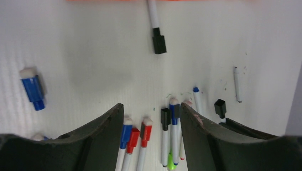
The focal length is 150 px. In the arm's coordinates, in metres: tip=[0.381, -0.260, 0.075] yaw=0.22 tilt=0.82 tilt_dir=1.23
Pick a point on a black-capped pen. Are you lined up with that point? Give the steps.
Black-capped pen: at (159, 42)
Spot straight below the gripper: (128, 91)
Offset right in the picture ≈ 0.039 m
Offset up in the picture ≈ 0.062 m
Picture right, in the arm's axes = (cos(yaw), sin(yaw)) = (cos(0.22), sin(0.22)) = (0.976, 0.218)
Picture up, in the arm's axes = (-sin(yaw), cos(yaw)) = (-0.218, 0.976)
Move = offset right · picture right + offset up · picture up = 0.039 · (0.976, 0.218) + 0.062 · (-0.218, 0.976) = (0.025, 0.069) m
New position = tip + move = (0.381, -0.260) + (0.025, 0.069) = (0.406, -0.191) m
Distance to move = √(0.025² + 0.069²) = 0.073 m
Lined up (within 0.02 m)? 0.073 ≥ 0.02, so no
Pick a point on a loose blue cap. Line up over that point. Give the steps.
Loose blue cap: at (33, 90)
Spot straight below the gripper: (128, 91)
Offset right in the picture ≈ -0.098 m
Offset up in the picture ≈ 0.017 m
Picture right, in the arm's axes = (cos(yaw), sin(yaw)) = (cos(0.22), sin(0.22)) = (0.976, 0.218)
Picture up, in the arm's axes = (-sin(yaw), cos(yaw)) = (-0.218, 0.976)
Move = offset right · picture right + offset up · picture up = -0.098 · (0.976, 0.218) + 0.017 · (-0.218, 0.976) = (-0.099, -0.005) m
New position = tip + move = (0.381, -0.260) + (-0.099, -0.005) = (0.282, -0.265) m
Distance to move = √((-0.099)² + (-0.005)²) = 0.099 m
Lined up before moving (within 0.02 m)? 0.099 ≥ 0.02, so no
